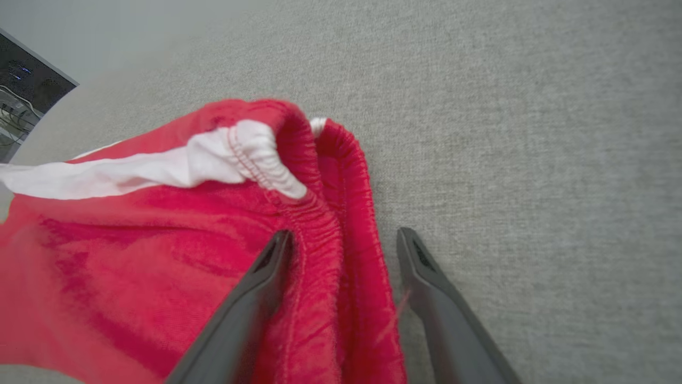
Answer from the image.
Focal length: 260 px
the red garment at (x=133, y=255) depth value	12.9 cm
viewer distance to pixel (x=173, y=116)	20.1 cm
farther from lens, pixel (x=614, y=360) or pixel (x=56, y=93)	pixel (x=56, y=93)
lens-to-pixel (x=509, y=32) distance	11.7 cm
